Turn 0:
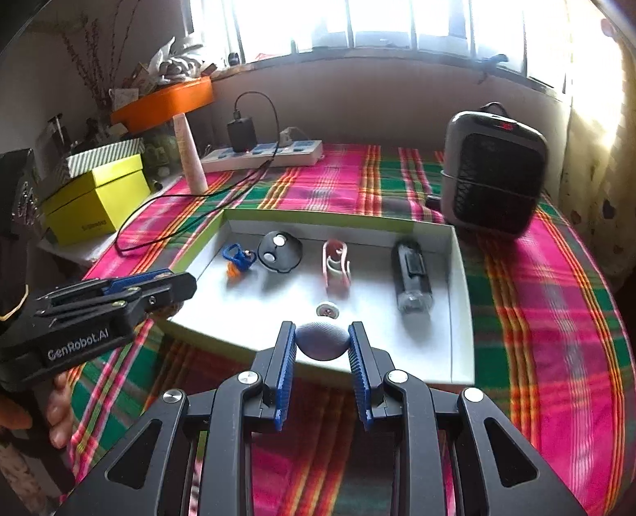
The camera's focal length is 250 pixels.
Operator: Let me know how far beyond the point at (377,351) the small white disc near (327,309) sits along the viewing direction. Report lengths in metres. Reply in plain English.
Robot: Just about 0.036 meters.
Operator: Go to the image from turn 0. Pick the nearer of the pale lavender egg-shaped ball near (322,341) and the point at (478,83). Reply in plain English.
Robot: The pale lavender egg-shaped ball near (322,341), I think.
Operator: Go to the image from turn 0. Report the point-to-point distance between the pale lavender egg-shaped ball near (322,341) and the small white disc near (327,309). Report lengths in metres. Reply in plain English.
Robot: Roughly 0.025 meters.
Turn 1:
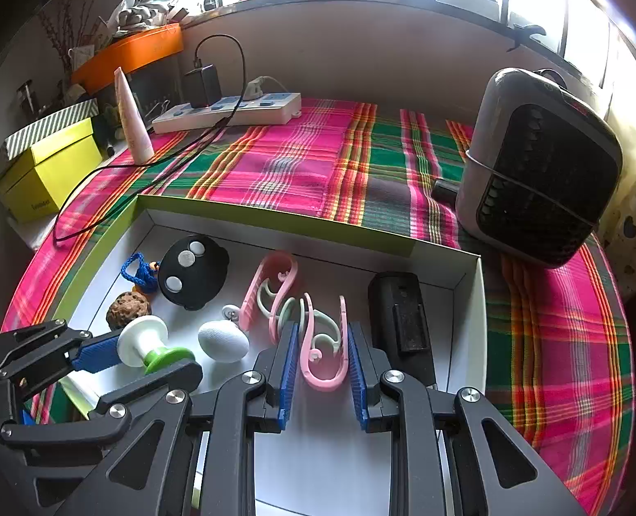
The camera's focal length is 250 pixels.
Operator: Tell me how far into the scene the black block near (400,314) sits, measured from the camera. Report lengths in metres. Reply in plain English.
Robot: Around 0.111 meters.
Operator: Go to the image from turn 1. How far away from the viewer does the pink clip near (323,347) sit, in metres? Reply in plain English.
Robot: That's 0.112 meters.
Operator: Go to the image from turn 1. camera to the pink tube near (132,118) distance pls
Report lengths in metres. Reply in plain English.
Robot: Close to 0.218 meters.
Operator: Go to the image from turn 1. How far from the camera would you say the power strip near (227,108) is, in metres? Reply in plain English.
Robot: The power strip near (227,108) sits about 0.297 meters away.
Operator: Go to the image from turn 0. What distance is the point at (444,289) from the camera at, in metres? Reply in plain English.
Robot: 0.197 meters or so.
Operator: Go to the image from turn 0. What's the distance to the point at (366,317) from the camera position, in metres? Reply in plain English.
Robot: 0.189 meters.
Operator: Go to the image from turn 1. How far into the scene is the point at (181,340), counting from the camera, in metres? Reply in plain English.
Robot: It's roughly 0.126 meters from the lens.
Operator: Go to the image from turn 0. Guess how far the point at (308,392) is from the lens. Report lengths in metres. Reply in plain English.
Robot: It's roughly 0.150 meters from the lens.
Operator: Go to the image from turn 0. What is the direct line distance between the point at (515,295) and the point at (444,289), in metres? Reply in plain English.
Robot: Roughly 0.078 meters.
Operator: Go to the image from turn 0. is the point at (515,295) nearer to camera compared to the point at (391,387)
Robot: No
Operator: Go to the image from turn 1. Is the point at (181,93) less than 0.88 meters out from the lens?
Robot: Yes
